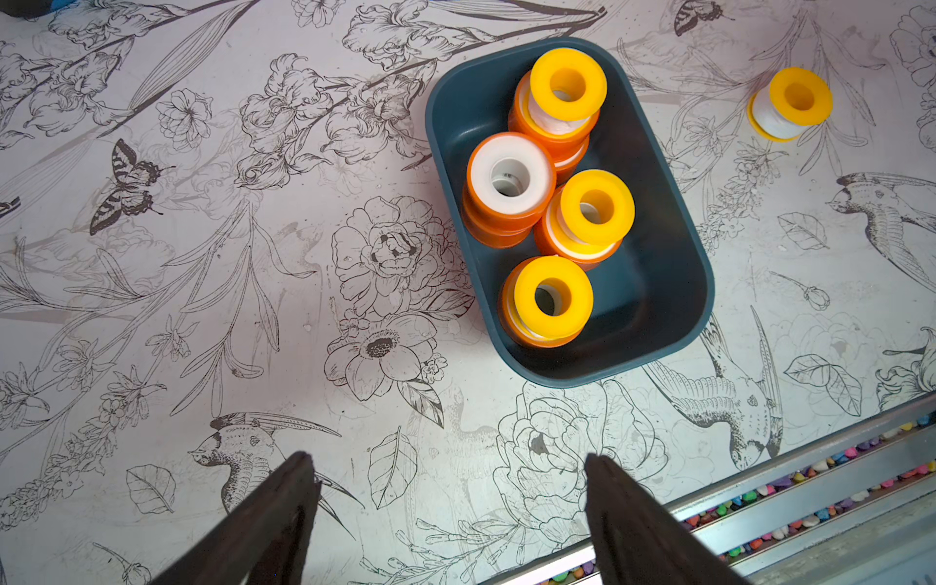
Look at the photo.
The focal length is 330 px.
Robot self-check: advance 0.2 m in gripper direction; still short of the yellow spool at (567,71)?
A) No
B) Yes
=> B
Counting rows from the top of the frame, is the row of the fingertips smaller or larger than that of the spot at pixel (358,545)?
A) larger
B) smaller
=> B
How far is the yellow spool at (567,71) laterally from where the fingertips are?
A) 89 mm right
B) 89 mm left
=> A
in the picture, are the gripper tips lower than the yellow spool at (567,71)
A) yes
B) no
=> A
